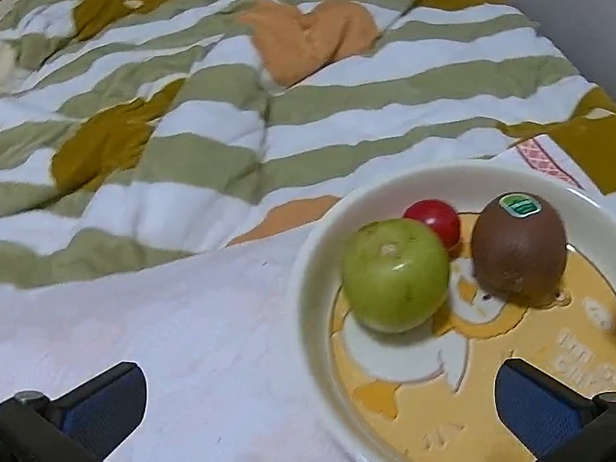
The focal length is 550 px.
(1) Can you confirm whether the green fruit at (395, 265) is wider than 100 mm?
A: Yes
B: No
Solution: B: No
(2) the spot where the plate at (407, 404) is: what camera-relative move (left/right, up/down, forward/back) gets the green fruit at (395, 265) there?
A: right: 7 mm / down: 65 mm / forward: 4 mm
B: right: 7 mm / up: 65 mm / forward: 4 mm
Solution: A: right: 7 mm / down: 65 mm / forward: 4 mm
